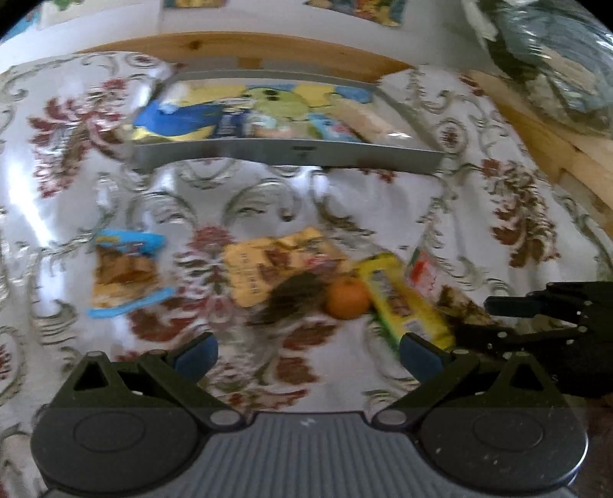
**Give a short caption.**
Gripper above snacks on a table

**What's the z-distance of the floral tablecloth at x=267, y=199 from the camera?**
240 mm

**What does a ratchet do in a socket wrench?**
It lets the handle swing back without turning the fastener the other way.

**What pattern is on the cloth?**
Flowers and scrolls

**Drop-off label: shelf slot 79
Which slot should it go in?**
Slot 79

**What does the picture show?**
A black gripper reaches over a patterned tablecloth with snack packets, a small orange fruit and a grey tray of items.

